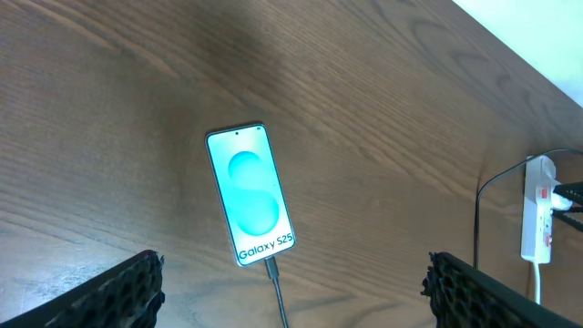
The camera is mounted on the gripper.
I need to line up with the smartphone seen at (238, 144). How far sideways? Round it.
Roughly 0.06m to the left.
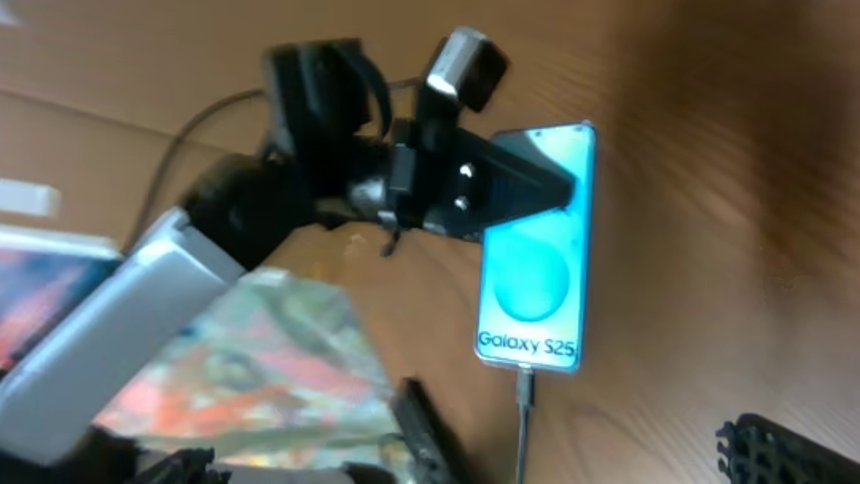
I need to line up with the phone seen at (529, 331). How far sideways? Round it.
Roughly 0.05m to the right.
